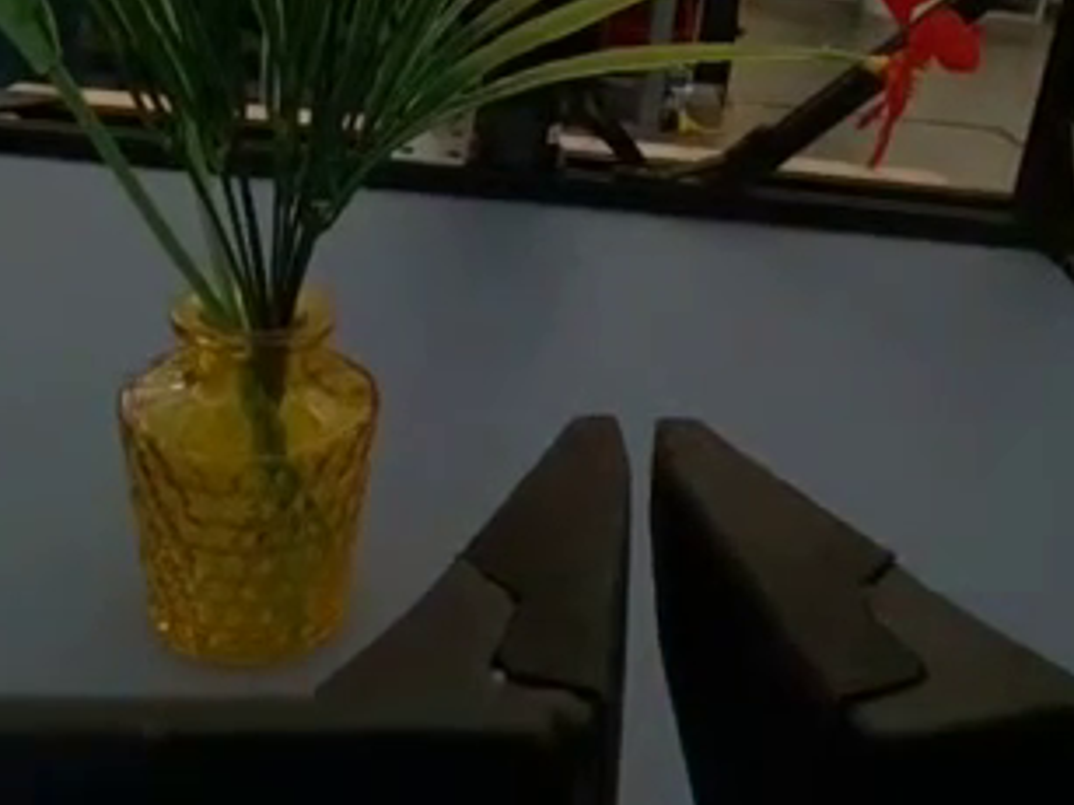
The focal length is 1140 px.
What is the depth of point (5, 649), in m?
0.331
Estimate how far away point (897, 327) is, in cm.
62.9
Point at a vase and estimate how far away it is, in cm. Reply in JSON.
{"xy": [246, 414], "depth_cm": 31.1}
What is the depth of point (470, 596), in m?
0.069
